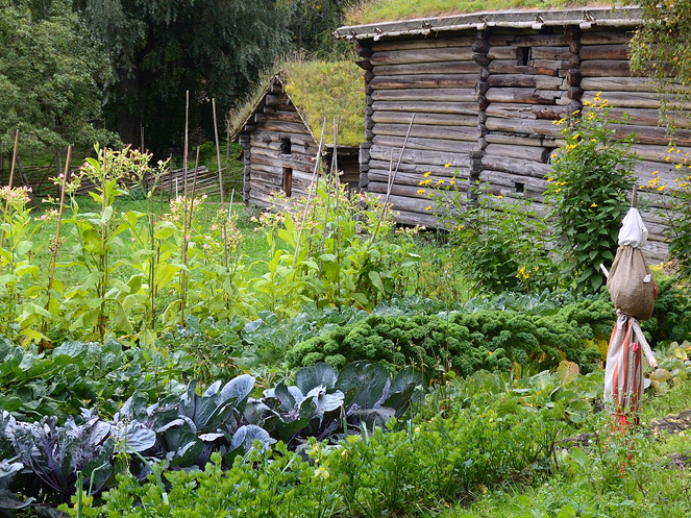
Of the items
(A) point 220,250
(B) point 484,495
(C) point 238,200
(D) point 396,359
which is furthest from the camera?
(C) point 238,200

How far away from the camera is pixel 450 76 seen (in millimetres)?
16479

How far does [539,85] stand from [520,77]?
0.55 meters

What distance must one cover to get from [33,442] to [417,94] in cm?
1421

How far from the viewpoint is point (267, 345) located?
18.6 ft

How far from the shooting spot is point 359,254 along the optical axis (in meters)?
7.38

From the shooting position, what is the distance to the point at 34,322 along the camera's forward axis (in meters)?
6.07

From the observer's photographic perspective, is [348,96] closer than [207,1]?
Yes

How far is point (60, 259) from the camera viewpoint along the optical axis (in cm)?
837

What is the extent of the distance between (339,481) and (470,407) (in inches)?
50.7

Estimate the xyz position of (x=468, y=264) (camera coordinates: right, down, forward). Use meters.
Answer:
(1.27, 0.05, 9.32)

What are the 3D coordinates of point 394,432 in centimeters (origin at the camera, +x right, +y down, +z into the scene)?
(24, 83, 437)

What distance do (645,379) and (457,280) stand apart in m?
3.54

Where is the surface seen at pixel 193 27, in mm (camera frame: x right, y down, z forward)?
(-4946, -7525, 29473)

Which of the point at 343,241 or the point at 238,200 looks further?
the point at 238,200

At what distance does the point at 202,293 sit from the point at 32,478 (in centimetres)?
275

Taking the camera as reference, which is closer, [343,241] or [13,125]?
[343,241]

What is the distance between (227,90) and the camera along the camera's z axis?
30.7 m

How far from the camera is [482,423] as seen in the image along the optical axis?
439 centimetres

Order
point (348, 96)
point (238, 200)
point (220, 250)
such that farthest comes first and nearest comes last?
point (238, 200) → point (348, 96) → point (220, 250)

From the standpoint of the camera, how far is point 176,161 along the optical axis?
3352cm

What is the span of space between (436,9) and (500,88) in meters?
2.05

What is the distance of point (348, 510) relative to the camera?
4.02m
